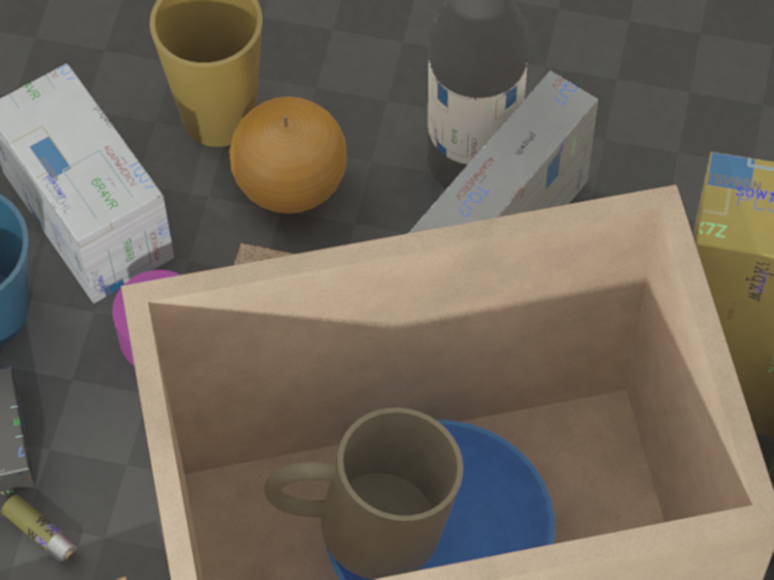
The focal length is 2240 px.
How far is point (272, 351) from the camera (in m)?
1.244
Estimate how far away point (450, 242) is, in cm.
118.4
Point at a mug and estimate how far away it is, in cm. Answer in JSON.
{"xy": [388, 478], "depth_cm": 130.6}
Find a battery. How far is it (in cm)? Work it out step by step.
Location: (39, 529)
Opposite edges: (7, 502), (71, 556)
Apparent size = sqrt((71 - 7)^2 + (556 - 502)^2) = 84 px
Actual size ≈ 5.2 cm
Depth = focal length * actual size / apparent size = 2240 * 5.2 / 84 = 138.7 cm
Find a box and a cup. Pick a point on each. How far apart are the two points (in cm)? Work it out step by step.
Box: at (82, 183), depth ≈ 137.0 cm
Cup: at (210, 40), depth ≈ 145.7 cm
Offset in the image plane ≈ 12.0 cm
Depth offset = 145.7 - 137.0 = 8.7 cm
Total distance = sqrt(offset in the image plane^2 + depth offset^2) = sqrt(12.0^2 + 8.7^2) = 14.8 cm
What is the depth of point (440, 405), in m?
1.348
